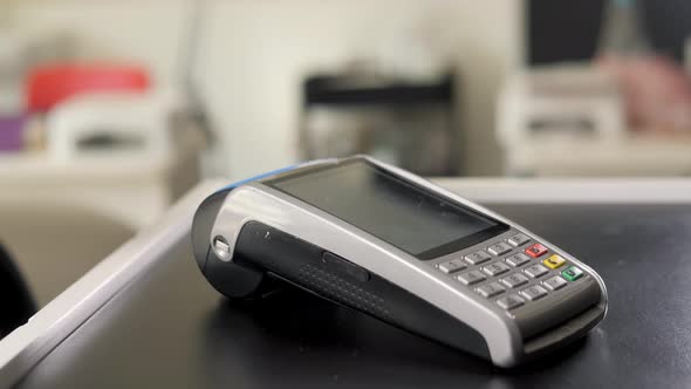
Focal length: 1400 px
Quick one: depth of the card terminal screen?
The distance between the camera and the card terminal screen comes out to 0.538 m.
Quick one: depth of the surface at [303, 252]?
The distance between the camera and the surface at [303, 252] comes out to 0.515 m.
Quick one: depth of the payment terminal?
The distance between the camera and the payment terminal comes out to 0.496 m.
